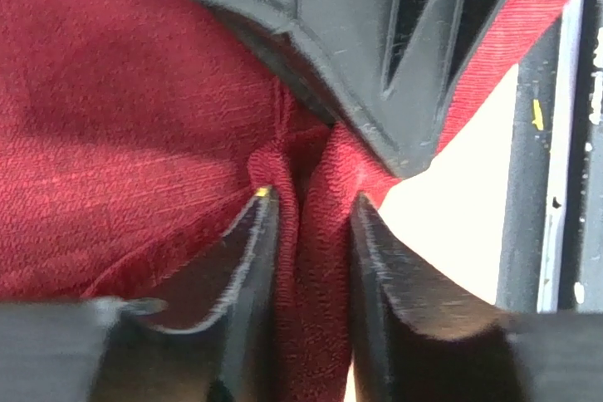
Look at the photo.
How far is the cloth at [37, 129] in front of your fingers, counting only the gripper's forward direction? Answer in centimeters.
About 1.4 cm
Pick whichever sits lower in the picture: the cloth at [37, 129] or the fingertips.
The fingertips
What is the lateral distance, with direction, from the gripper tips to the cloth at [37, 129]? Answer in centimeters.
7.5 cm left
